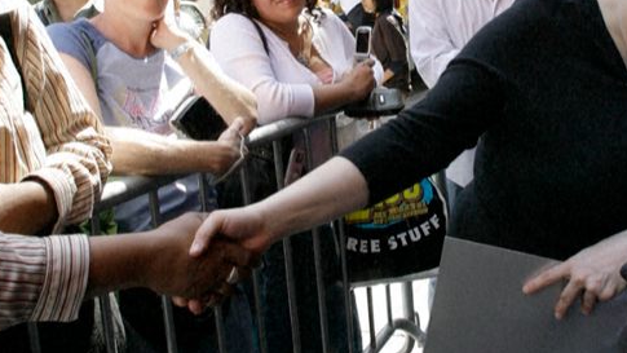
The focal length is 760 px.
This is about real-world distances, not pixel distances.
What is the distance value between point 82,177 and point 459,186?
7.18ft

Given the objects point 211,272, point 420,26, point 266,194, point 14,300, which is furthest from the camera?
point 420,26

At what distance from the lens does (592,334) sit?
1.62 metres

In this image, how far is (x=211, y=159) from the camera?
2.22 m

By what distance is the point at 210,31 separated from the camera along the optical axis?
11.6 ft

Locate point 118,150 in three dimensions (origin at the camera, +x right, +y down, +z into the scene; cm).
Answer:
(-53, -8, 211)

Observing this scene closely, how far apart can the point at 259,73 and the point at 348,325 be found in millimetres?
1083

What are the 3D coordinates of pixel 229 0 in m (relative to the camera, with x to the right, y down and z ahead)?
(-0.39, -0.82, 3.48)

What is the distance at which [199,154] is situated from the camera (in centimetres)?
218

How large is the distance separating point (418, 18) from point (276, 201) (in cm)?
258

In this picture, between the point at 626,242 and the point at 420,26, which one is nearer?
the point at 626,242

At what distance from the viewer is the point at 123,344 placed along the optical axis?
2053 millimetres

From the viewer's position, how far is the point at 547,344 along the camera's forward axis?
1649mm

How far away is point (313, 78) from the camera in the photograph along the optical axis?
11.3 ft

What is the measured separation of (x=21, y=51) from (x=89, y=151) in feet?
0.97

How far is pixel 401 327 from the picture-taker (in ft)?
12.2

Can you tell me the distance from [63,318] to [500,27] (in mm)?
1132

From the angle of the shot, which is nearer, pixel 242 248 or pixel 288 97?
pixel 242 248

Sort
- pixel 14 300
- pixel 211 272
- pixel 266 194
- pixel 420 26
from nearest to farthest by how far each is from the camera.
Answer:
pixel 14 300 < pixel 211 272 < pixel 266 194 < pixel 420 26

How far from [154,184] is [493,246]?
921 millimetres

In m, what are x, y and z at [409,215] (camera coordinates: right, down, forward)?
(0.37, 0.14, 2.89)

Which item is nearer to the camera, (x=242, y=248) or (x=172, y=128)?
(x=242, y=248)

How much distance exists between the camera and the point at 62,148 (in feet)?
6.18
